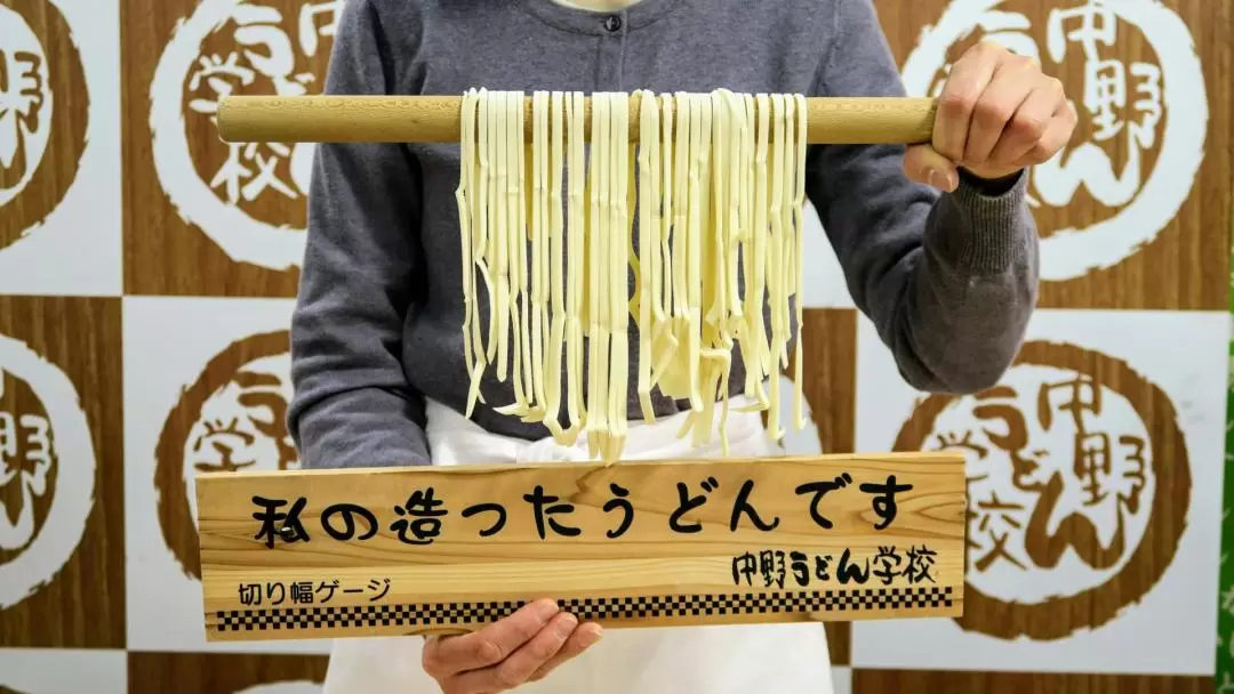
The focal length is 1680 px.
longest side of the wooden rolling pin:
44.6 centimetres
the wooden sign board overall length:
50.0 centimetres
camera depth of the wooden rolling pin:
106.0 centimetres
